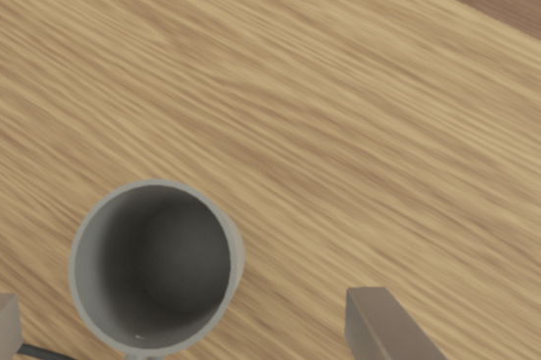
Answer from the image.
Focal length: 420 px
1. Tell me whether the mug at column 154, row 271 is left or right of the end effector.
left
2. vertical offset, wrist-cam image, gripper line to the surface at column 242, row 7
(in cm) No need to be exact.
up by 10 cm
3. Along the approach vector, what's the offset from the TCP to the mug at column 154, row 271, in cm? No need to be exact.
18 cm
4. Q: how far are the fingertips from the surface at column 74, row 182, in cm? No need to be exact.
24 cm
